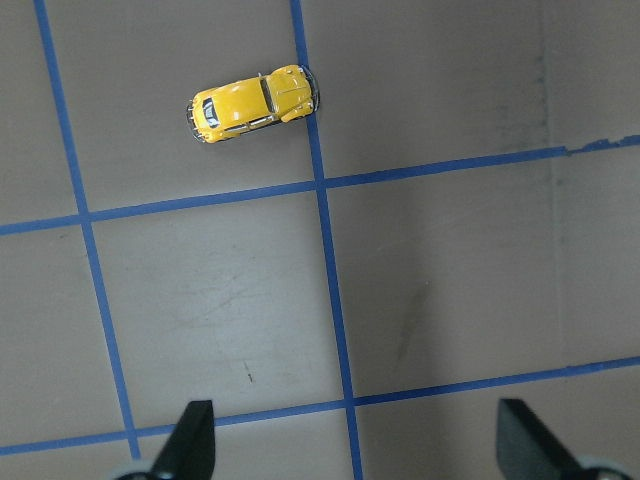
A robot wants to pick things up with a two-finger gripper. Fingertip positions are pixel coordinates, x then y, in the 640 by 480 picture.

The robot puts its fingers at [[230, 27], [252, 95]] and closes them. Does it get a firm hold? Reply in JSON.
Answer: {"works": false, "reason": "finger_hits_object"}

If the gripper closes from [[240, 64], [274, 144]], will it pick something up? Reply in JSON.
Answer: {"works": true}

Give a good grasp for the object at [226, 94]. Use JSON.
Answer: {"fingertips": [[245, 73], [266, 138]]}

